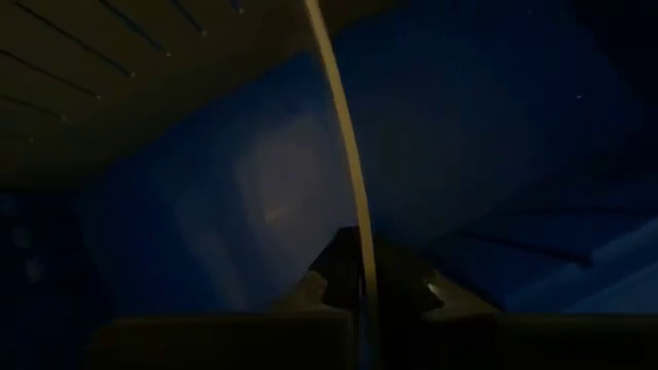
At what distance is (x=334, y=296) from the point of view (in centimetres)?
6.4

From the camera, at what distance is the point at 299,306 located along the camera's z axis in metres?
0.060

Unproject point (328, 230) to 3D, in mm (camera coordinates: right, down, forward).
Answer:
(-1, 27, 206)

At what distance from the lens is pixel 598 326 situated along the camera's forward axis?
36 mm

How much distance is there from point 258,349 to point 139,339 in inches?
0.50

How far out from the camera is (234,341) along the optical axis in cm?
3.6

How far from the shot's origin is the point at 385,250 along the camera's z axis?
8.7cm

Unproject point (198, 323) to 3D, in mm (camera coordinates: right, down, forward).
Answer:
(-14, 14, 35)

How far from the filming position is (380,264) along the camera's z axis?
0.081 meters

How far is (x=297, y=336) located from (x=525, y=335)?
25mm

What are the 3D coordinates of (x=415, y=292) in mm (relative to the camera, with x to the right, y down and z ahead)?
(17, 21, 66)

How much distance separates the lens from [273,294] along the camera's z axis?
205mm

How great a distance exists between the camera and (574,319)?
0.118 feet

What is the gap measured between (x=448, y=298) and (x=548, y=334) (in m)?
0.028

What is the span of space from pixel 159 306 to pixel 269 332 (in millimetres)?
210

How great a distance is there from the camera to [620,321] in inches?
1.42
